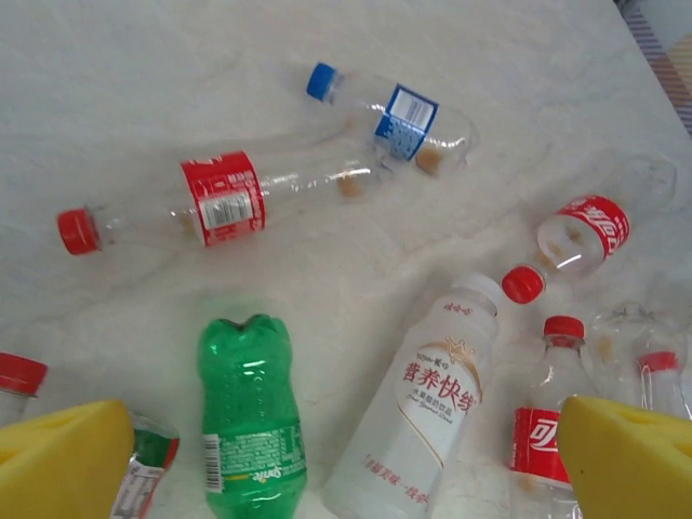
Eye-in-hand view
**If a cover slid in from the right edge of the image, would the white-labelled bottle at <422, 411> be hidden after or before the green bottle at <249, 416>?**
before

**Which direction, left or right from the camera's perspective, does the white-labelled bottle at <422, 411> travel if someone pushes it directly toward the green bottle at <249, 416>?**
left

